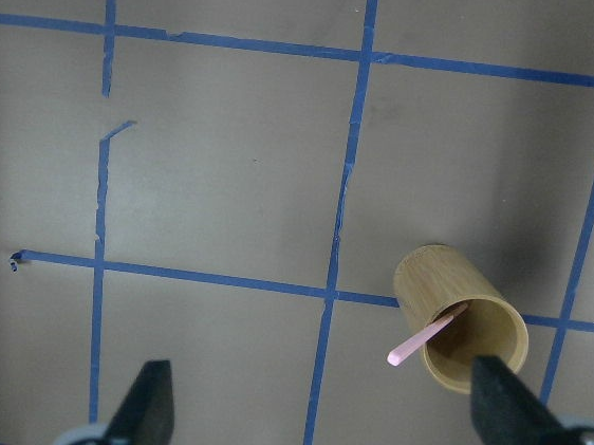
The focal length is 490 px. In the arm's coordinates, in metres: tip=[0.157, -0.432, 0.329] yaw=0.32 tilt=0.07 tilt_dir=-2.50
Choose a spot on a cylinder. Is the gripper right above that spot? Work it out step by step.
Cylinder: pixel (435, 278)
Where the gripper would land: (316, 205)
Gap right in the picture ≈ 0.099 m
Gap up in the picture ≈ -0.051 m
Picture right, in the arm's axes = (cos(yaw), sin(yaw)) = (cos(0.32), sin(0.32)) = (0.949, 0.315)
Picture up, in the arm's axes = (-sin(yaw), cos(yaw)) = (-0.315, 0.949)
Move = gap right × picture right + gap up × picture up = 0.099 × (0.949, 0.315) + (-0.051) × (-0.315, 0.949) = (0.110, -0.017) m
New position = tip + move = (0.157, -0.432) + (0.110, -0.017) = (0.267, -0.449) m
Length of the move = √(0.110² + (-0.017)²) = 0.111 m
Lined up (within 0.02 m)? 0.111 ≥ 0.02, so no
